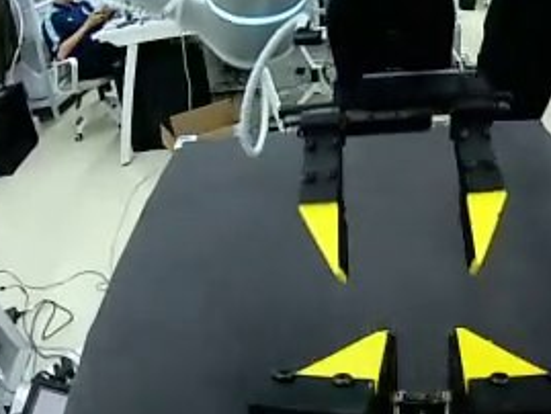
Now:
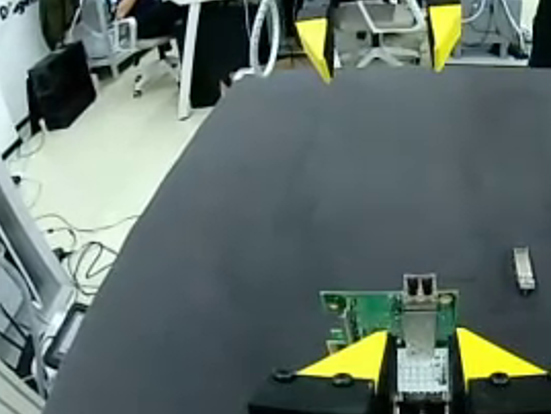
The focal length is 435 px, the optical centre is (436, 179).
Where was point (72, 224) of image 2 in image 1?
[23, 281]
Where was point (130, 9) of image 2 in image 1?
[70, 50]
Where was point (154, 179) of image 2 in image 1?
[101, 230]
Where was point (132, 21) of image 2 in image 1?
[73, 62]
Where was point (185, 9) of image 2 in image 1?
[123, 50]
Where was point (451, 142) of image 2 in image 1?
[403, 218]
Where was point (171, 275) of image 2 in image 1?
[135, 385]
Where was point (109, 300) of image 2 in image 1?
[79, 412]
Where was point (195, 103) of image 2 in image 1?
[136, 147]
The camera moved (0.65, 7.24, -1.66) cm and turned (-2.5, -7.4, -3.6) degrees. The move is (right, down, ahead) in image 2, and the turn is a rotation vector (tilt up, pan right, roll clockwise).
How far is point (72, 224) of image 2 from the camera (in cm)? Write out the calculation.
Match in image 1: (23, 281)
Lens distortion: too large to triangulate
Estimated depth ≈ 150.0 cm
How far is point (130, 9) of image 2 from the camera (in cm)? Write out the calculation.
Match in image 1: (70, 50)
Lens distortion: too large to triangulate
Estimated depth ≈ 220.0 cm
